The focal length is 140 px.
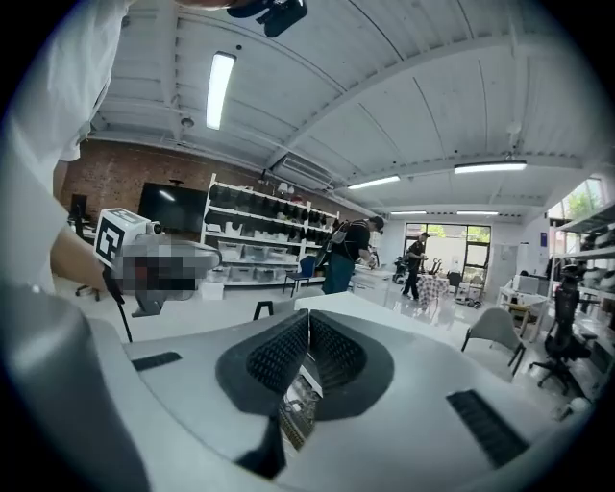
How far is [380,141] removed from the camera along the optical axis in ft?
6.87

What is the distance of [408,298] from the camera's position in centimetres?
333.1

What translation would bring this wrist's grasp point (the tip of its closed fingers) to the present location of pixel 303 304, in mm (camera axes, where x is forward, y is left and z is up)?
(332, 14, -149)

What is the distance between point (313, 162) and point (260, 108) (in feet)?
5.07

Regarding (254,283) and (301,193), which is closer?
(254,283)

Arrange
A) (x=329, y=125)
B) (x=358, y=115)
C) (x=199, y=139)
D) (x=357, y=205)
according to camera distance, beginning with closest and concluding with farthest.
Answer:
(x=358, y=115) → (x=329, y=125) → (x=199, y=139) → (x=357, y=205)

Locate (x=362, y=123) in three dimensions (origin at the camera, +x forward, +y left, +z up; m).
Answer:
(1.785, -0.802, 1.778)

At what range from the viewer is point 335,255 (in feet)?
7.12

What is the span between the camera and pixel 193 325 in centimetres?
130.8

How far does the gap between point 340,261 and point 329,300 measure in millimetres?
1705

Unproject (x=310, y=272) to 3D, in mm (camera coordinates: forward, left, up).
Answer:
(2953, -21, -659)

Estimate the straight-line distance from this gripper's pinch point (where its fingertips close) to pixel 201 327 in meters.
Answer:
2.02

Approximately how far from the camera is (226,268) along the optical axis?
2407mm

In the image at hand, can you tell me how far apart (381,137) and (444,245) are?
15.031 ft

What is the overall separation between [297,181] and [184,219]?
2802 mm

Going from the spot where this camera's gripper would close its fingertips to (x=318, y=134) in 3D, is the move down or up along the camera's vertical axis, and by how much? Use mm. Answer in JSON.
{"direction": "up", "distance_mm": 1925}

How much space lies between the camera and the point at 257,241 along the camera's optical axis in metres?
2.89

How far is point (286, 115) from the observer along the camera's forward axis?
6.052 feet

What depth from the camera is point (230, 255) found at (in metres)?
2.44

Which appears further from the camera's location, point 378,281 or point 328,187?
point 328,187

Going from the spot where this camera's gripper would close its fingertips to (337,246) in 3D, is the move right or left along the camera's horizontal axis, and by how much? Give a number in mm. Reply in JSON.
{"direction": "right", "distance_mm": 425}

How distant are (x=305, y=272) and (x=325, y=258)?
962 mm

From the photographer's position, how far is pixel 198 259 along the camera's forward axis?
0.17m

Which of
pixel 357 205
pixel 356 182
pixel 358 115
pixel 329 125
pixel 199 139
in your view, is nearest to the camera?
pixel 358 115

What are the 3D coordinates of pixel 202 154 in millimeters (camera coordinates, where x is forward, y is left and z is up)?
(2381, 2263, 1817)

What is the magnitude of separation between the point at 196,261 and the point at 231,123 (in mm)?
3017
